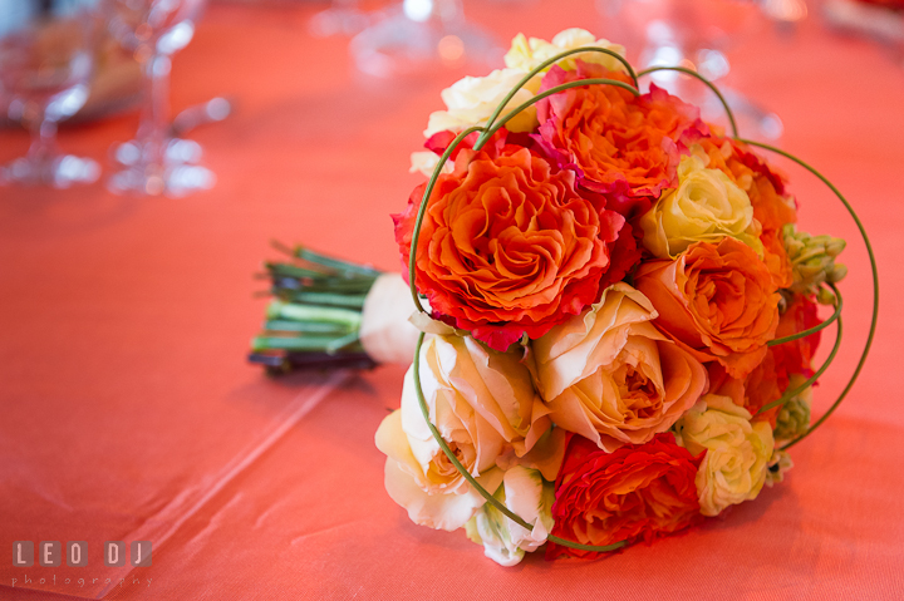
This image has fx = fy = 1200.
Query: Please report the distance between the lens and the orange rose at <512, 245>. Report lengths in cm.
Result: Close to 51.1 centimeters.
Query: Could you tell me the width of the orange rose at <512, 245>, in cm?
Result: 10.1 centimeters wide.
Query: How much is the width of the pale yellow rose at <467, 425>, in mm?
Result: I'd say 84 millimeters.
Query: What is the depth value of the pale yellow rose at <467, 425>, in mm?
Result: 519 millimeters, roughly.
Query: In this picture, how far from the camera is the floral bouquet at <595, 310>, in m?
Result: It's about 0.513 meters away.
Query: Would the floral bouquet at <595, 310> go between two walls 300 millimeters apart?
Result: Yes
